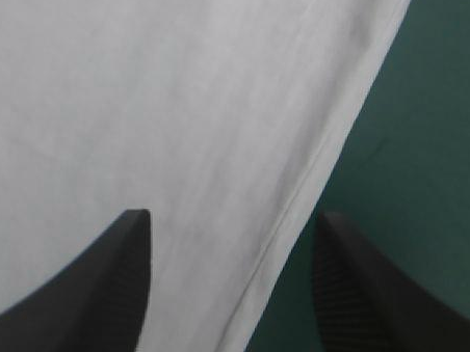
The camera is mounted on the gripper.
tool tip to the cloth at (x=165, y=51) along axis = 11.4 cm
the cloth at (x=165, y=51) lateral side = left
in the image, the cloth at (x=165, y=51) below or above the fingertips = above
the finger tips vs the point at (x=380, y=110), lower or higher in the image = lower
